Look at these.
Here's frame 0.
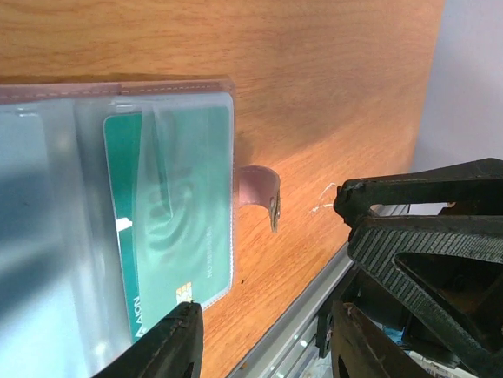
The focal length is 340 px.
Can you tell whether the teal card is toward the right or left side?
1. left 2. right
1. left
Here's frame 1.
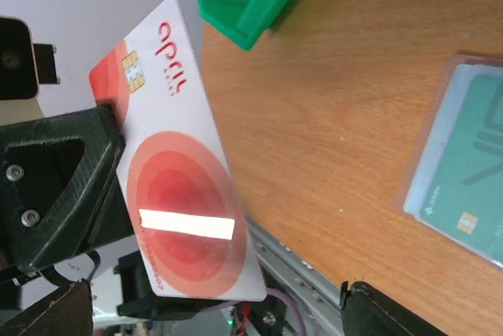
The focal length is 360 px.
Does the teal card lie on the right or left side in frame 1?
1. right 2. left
1. right
